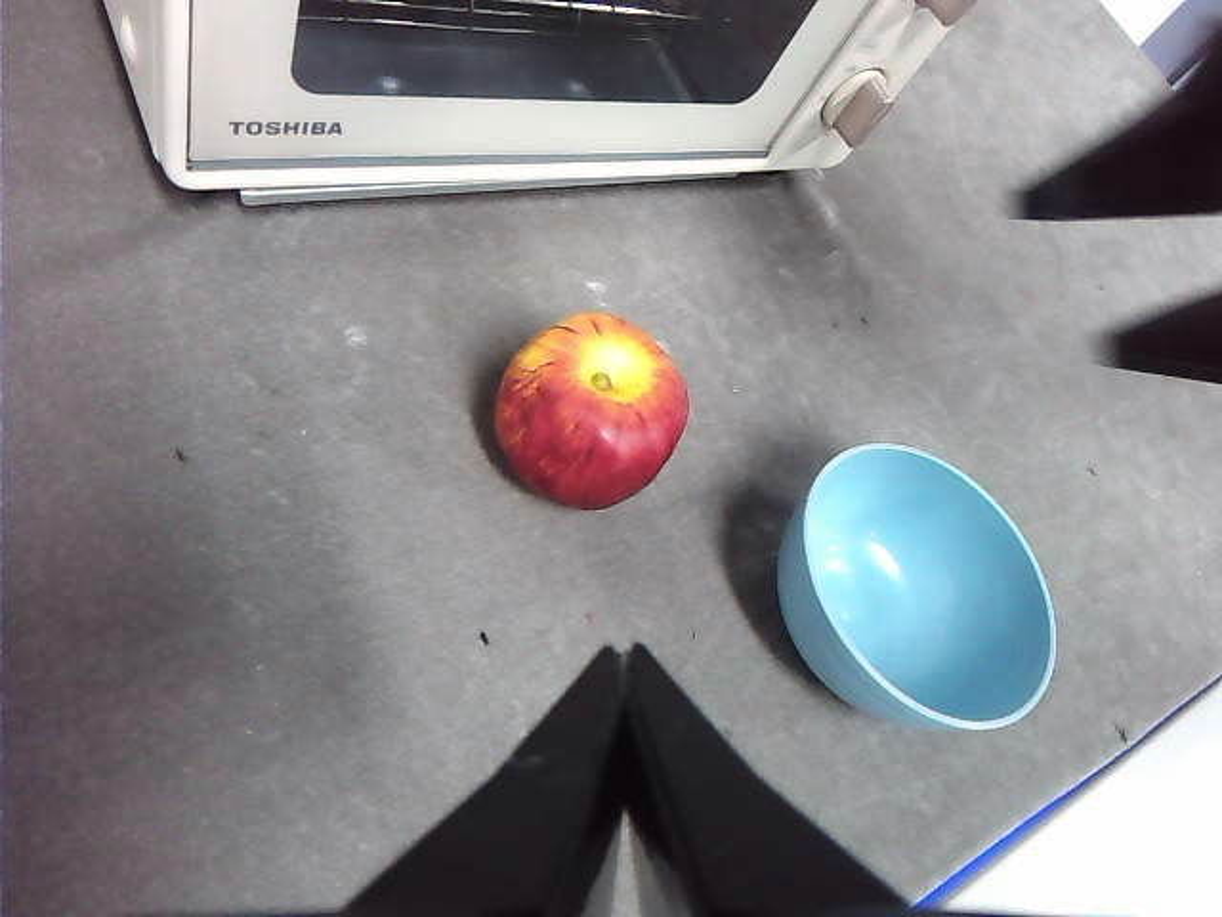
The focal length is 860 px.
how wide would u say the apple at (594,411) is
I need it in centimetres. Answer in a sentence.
I'd put it at 7.8 cm.

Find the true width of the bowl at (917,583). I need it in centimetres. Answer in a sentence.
I'd put it at 12.0 cm.

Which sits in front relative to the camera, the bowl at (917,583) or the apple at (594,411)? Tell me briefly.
Looks like the apple.

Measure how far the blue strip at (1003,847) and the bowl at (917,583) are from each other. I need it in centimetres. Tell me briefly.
Just about 11.5 cm.

